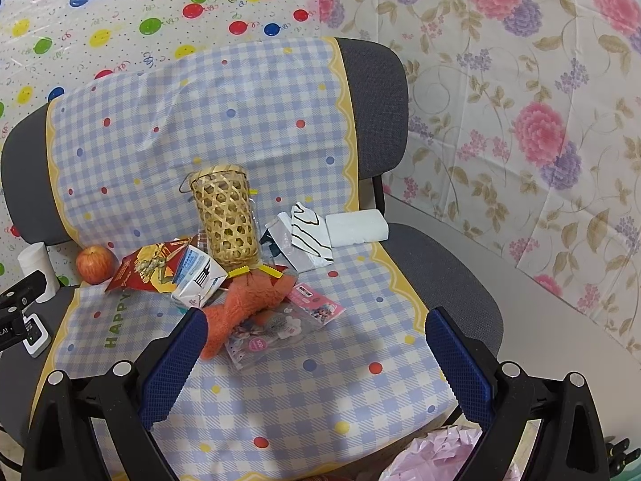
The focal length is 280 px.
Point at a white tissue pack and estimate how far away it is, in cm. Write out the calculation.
Pixel: (357, 228)
Edge pixels: (328, 231), (387, 223)
Apparent size = sqrt((387 - 328)**2 + (231 - 223)**2) = 60 px
Physical size ~ 10.2 cm
Depth = focal length * physical size / apparent size = 280 * 10.2 / 60 = 47.6 cm
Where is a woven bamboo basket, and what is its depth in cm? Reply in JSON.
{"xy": [228, 219], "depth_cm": 36.5}
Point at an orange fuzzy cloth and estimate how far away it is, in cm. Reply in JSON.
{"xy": [245, 309], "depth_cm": 29.2}
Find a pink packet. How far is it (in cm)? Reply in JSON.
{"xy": [317, 302], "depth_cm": 34.0}
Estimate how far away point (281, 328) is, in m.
0.298
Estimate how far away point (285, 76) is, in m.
0.408
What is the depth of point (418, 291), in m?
0.361
